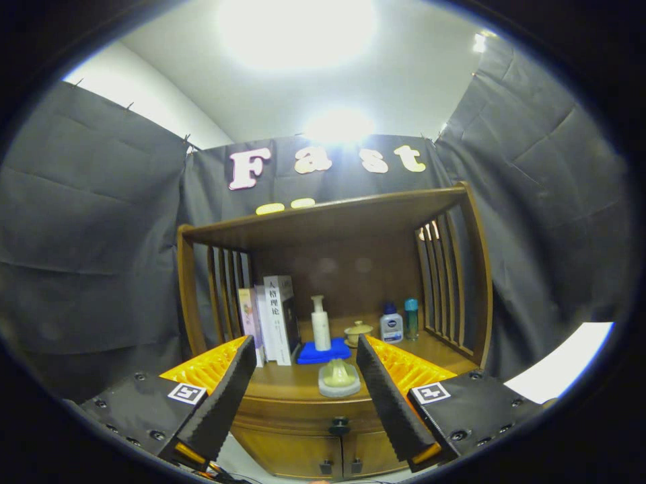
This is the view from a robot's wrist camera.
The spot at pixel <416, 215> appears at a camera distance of 467 millimetres.
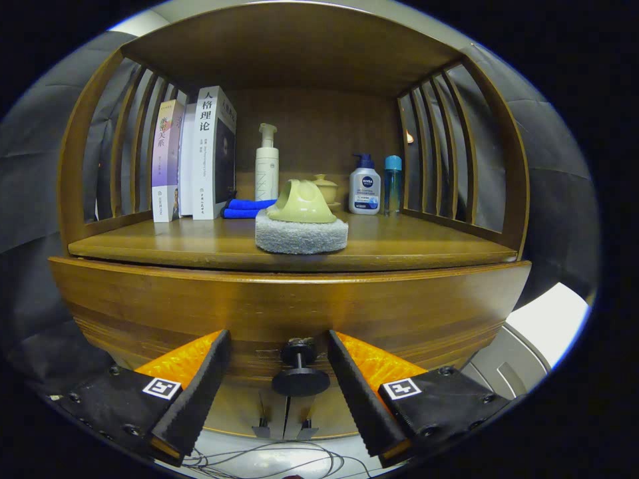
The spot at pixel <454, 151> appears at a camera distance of 288 millimetres.
